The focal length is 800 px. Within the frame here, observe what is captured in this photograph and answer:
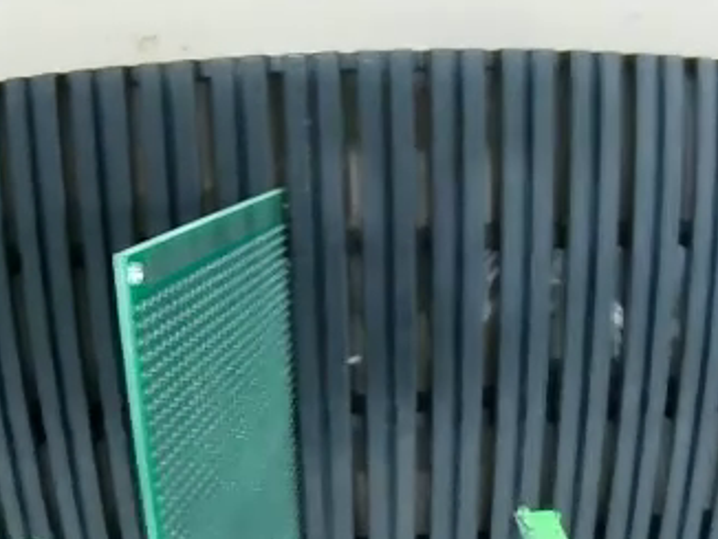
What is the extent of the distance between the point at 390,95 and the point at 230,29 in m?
0.046

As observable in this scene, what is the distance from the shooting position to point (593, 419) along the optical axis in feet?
0.617

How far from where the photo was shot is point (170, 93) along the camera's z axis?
17.1cm

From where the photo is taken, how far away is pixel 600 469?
0.195m

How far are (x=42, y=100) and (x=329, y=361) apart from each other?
3.50 inches

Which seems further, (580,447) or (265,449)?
(580,447)

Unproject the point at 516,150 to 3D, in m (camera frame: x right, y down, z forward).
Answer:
(0.035, -0.027, 0.176)

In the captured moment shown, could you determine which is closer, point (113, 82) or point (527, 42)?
point (113, 82)

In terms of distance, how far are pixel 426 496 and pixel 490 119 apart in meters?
0.093

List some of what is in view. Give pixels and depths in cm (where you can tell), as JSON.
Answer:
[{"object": "black ribbed rack", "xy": [611, 346], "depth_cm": 18.8}, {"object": "green BCB", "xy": [212, 500]}]

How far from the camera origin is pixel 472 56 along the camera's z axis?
17.1 cm

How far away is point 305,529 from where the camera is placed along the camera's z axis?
19.4cm

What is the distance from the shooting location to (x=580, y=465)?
7.58 inches

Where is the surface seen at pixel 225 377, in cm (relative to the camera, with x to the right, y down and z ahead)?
(-2.4, 1.9, 14.1)

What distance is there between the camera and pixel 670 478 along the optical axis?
0.633ft

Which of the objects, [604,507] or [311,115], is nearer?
[311,115]

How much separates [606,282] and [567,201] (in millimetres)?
21

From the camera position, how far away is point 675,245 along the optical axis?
18.0 cm
